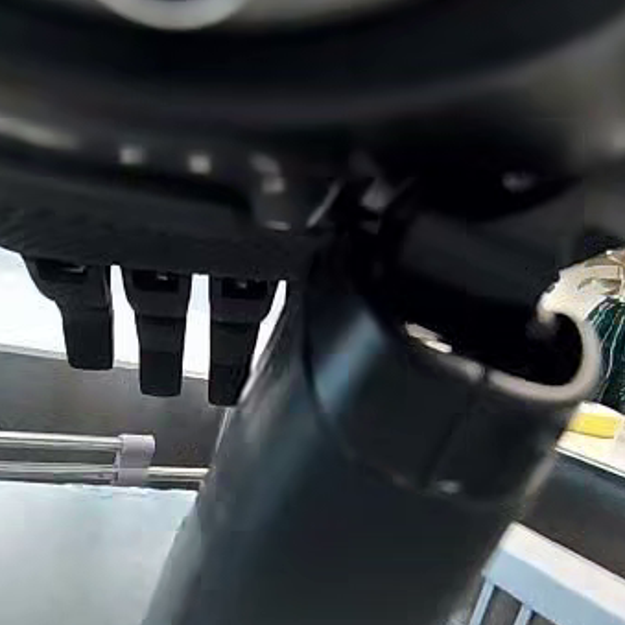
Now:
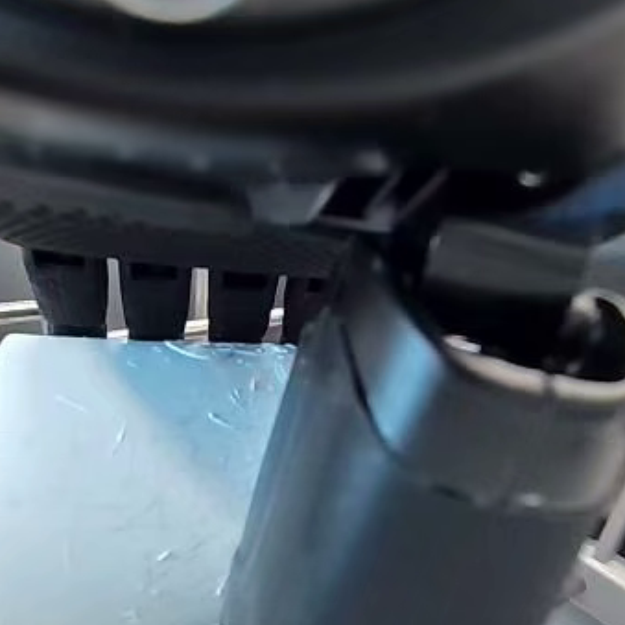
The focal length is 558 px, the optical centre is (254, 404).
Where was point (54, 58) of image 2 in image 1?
on the gripper
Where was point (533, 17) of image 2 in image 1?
on the gripper
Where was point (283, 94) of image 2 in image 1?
on the gripper
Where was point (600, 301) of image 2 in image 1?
on the gripper
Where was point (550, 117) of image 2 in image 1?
on the gripper
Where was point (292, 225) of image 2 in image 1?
on the gripper
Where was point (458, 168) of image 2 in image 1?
on the gripper
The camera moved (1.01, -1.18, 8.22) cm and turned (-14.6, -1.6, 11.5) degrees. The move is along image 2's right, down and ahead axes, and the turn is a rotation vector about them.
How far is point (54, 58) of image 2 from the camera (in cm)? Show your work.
In image 1: it moves with the camera, so can't triangulate
Estimated depth ≈ 4.4 cm
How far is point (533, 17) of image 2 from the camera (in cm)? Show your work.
In image 1: it moves with the camera, so can't triangulate
Estimated depth ≈ 4.2 cm
